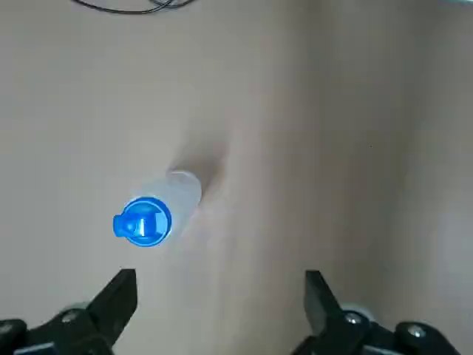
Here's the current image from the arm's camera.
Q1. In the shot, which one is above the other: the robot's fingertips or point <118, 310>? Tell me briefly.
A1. In the shot, the robot's fingertips are above point <118, 310>.

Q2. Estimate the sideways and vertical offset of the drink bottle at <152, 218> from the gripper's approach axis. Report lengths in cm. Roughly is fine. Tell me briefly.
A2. Shift 10 centimeters to the left and 2 centimeters down.

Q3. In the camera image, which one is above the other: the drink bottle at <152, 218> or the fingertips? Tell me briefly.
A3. In the camera image, the drink bottle at <152, 218> is above the fingertips.

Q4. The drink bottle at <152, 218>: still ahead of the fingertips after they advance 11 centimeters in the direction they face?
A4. yes

